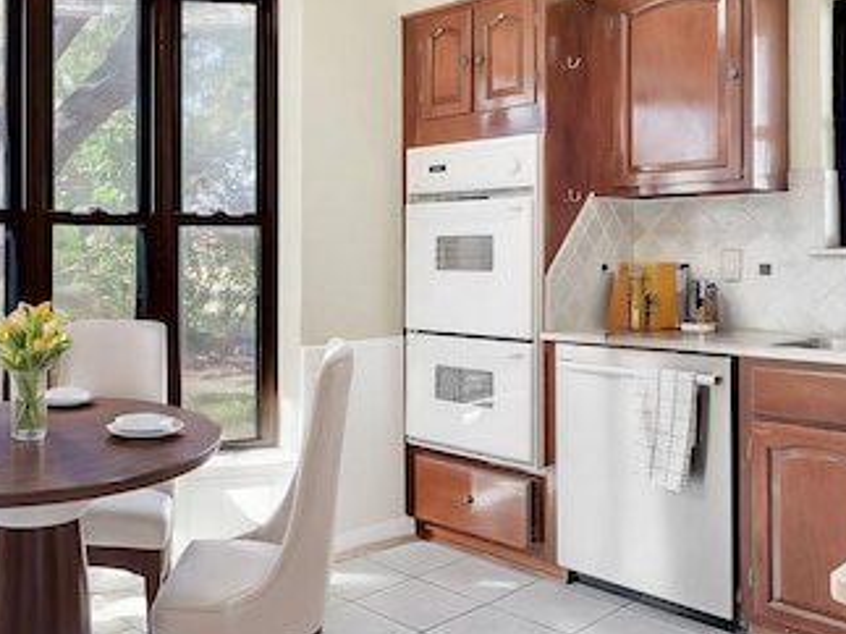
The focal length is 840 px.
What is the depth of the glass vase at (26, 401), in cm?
204.5
